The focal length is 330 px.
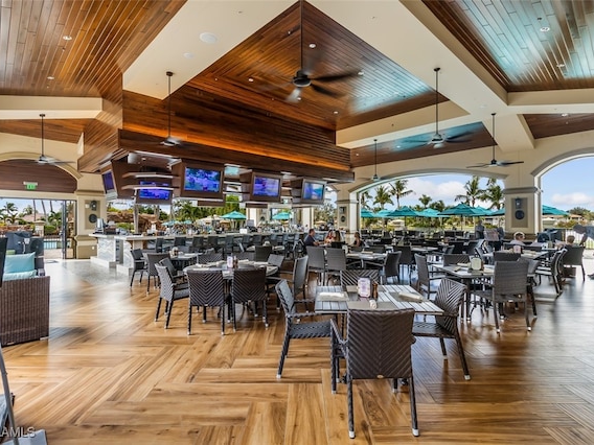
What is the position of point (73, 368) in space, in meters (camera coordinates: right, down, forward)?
(-2.29, 1.50, 3.39)

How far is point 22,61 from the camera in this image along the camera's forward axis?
550 cm

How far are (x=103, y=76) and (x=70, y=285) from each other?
4.73 meters

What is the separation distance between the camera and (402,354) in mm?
2343

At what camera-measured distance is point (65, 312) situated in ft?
17.7

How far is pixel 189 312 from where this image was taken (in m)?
4.37

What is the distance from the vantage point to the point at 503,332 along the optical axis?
4.43m

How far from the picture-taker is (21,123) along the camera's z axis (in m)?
9.87

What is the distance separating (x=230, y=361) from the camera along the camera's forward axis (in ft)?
11.6

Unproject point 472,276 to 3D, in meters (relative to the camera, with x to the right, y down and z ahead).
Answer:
(2.40, 0.74, 4.50)

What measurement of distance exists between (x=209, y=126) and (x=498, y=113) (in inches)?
275

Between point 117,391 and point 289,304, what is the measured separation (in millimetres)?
1702

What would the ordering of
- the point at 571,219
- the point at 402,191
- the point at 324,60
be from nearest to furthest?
the point at 324,60 → the point at 571,219 → the point at 402,191

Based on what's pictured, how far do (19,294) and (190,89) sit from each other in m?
5.32

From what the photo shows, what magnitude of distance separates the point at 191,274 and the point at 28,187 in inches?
518

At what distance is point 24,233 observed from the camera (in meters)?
11.1

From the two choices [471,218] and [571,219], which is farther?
[471,218]

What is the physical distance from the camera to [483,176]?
13.1m

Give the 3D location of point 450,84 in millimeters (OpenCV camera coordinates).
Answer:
(2930, -2649, 6286)

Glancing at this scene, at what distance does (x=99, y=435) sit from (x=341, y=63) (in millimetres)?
6304

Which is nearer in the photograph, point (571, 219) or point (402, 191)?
point (571, 219)

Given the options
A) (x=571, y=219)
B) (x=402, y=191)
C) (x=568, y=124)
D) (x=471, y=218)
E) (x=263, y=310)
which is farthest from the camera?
(x=402, y=191)
